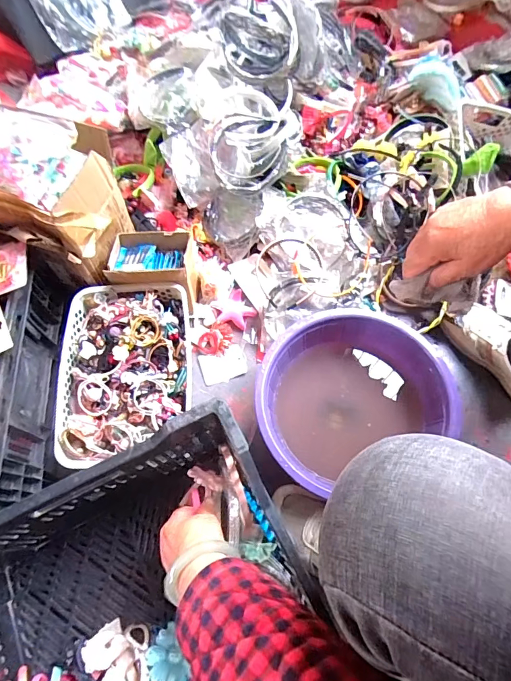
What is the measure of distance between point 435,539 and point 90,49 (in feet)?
4.12

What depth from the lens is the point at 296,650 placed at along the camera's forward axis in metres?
0.28

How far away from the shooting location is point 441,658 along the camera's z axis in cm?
18.9

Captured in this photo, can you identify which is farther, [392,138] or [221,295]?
[392,138]

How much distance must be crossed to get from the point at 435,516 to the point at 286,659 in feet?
0.54

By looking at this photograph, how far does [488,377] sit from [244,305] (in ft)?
1.49

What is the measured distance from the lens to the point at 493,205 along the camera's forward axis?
36.0 cm

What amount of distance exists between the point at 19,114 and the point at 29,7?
26.54 inches

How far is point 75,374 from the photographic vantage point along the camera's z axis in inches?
24.95

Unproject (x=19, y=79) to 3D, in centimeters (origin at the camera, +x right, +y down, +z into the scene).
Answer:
(-64.7, -71.7, 111.8)

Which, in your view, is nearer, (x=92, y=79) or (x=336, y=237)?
(x=336, y=237)

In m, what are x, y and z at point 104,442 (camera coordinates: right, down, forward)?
(-0.222, 0.150, 0.596)

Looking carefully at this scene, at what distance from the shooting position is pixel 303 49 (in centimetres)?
91.3

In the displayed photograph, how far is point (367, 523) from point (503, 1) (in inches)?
59.88

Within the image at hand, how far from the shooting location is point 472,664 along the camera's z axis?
0.19m

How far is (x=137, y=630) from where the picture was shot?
47.9 cm

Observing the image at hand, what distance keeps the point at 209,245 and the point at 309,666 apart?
70.5cm

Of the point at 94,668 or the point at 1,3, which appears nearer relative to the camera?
the point at 94,668

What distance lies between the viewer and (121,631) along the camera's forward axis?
487 millimetres

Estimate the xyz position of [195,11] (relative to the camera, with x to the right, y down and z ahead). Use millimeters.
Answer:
(-168, -929, 1148)

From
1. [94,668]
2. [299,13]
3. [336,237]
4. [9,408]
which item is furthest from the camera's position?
[299,13]

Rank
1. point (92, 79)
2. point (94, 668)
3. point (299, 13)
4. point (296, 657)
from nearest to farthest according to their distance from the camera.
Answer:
point (296, 657)
point (94, 668)
point (299, 13)
point (92, 79)

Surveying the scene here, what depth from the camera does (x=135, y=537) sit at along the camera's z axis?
0.61 meters
